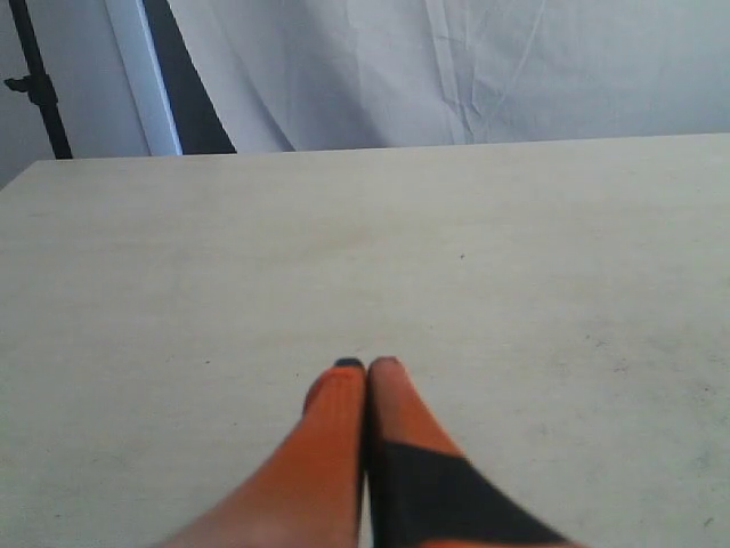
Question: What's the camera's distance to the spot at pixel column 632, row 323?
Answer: 39 centimeters

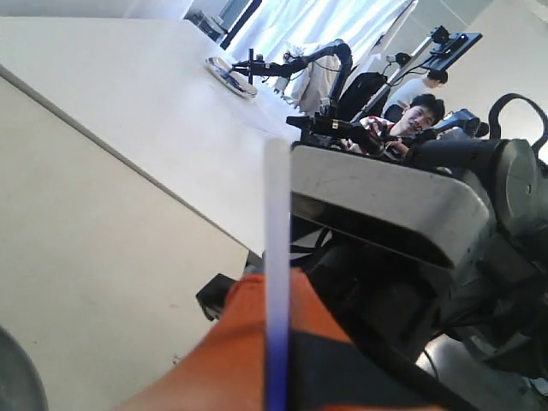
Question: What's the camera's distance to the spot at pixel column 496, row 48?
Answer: 472 centimeters

